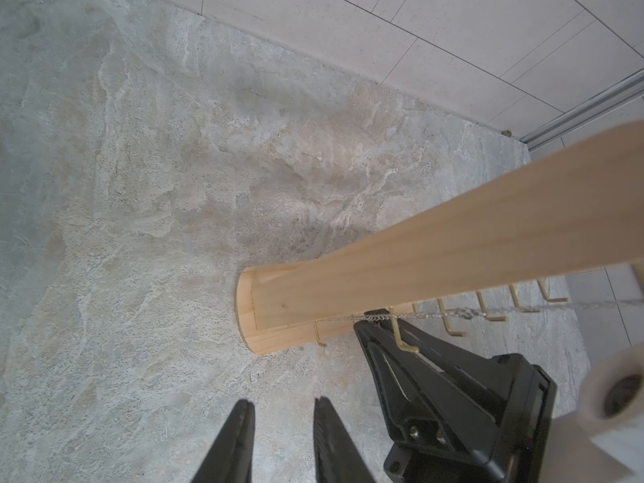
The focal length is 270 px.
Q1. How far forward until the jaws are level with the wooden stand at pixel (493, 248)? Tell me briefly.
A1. About 0.7cm.

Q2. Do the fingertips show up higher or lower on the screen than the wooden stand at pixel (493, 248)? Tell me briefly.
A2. The fingertips are lower in the image.

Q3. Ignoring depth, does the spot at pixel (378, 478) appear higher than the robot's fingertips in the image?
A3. No.

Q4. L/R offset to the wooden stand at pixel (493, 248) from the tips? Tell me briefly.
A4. 5.9cm to the right or so.

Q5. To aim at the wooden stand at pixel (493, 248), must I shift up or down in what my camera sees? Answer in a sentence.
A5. Camera frame says up.

